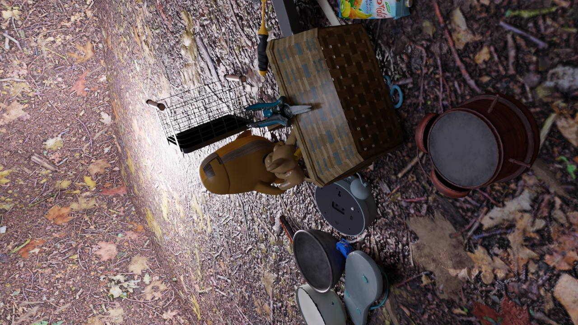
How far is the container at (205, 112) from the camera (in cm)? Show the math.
Opposite edges: (162, 130), (248, 100)
Physical span ~ 23.7 cm
Span in the image = sqrt((248 - 162)**2 + (130 - 100)**2) = 91 px
Focal length ~ 410 px
Distance = focal length * physical span / span in the image = 410 * 23.7 / 91 = 106.8 cm
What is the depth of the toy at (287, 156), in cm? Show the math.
Opposite edges: (292, 129), (282, 190)
Physical span ~ 13.9 cm
Span in the image = sqrt((292 - 282)**2 + (190 - 129)**2) = 62 px
Distance = focal length * physical span / span in the image = 410 * 13.9 / 62 = 91.9 cm
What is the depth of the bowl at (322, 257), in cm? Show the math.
Opposite edges: (318, 229), (318, 292)
Physical span ~ 13.8 cm
Span in the image = 292 - 229 = 63 px
Distance = focal length * physical span / span in the image = 410 * 13.8 / 63 = 89.8 cm
